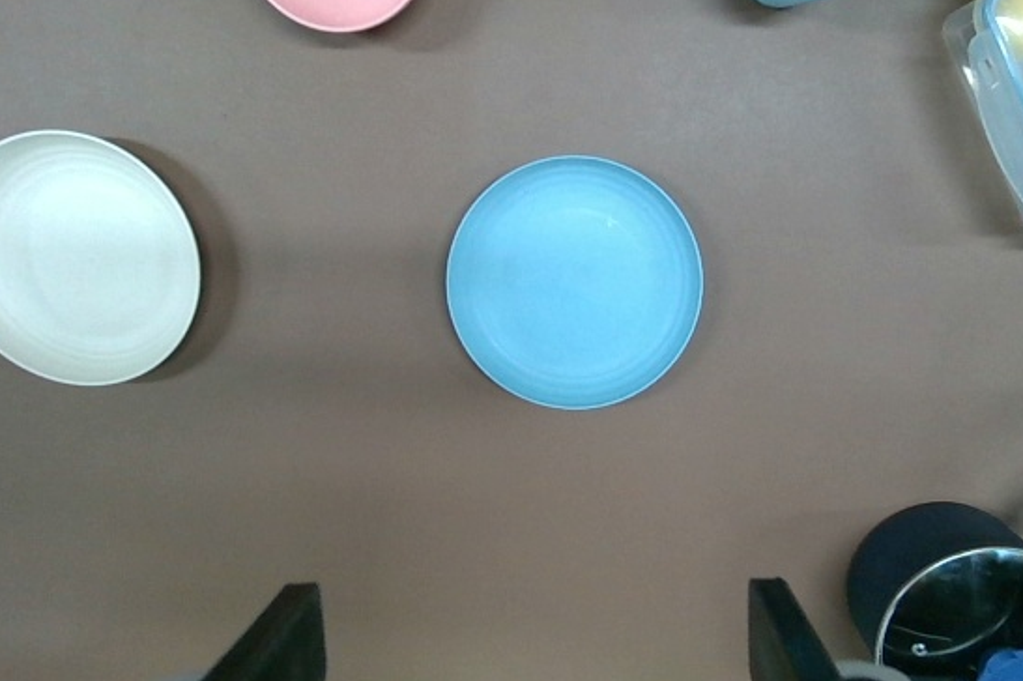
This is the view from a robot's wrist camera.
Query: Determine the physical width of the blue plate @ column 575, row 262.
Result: approximately 0.198m
